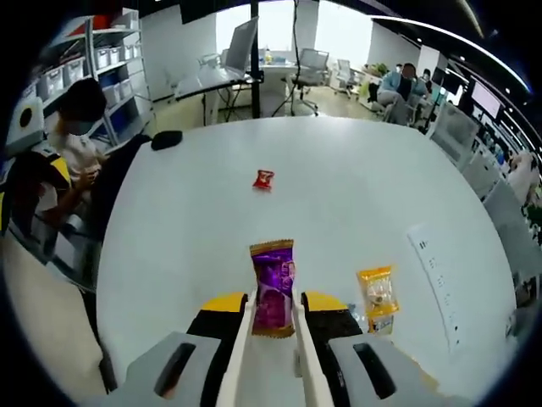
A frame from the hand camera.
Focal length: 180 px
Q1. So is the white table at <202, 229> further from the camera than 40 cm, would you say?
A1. Nope.

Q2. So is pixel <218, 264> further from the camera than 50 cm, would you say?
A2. Nope.

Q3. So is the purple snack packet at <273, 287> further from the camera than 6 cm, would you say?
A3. Yep.

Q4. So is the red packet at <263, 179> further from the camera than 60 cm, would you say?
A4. Nope.

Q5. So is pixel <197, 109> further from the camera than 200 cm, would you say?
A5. Yep.

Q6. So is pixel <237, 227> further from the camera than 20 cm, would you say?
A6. Yep.

